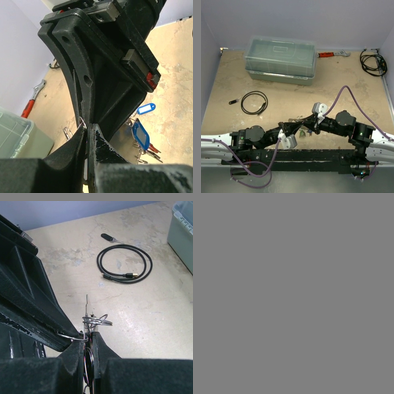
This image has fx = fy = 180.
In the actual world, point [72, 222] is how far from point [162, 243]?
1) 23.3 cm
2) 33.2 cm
2)
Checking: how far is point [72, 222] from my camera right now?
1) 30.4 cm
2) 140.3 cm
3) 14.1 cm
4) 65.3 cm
4)
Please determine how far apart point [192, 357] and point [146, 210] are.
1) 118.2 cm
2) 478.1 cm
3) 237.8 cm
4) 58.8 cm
4)
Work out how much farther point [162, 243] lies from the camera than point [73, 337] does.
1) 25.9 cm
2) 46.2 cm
2)
